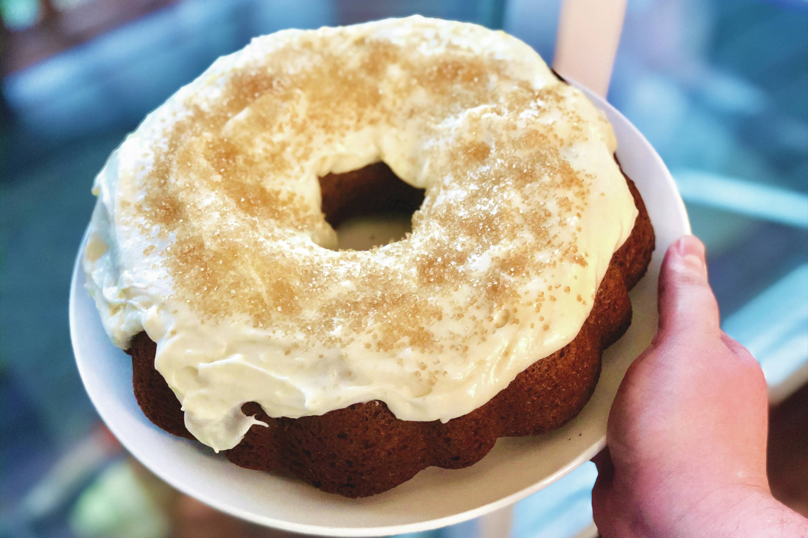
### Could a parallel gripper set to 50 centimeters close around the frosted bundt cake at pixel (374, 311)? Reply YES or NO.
YES

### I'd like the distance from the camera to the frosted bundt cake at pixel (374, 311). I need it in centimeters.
38.3

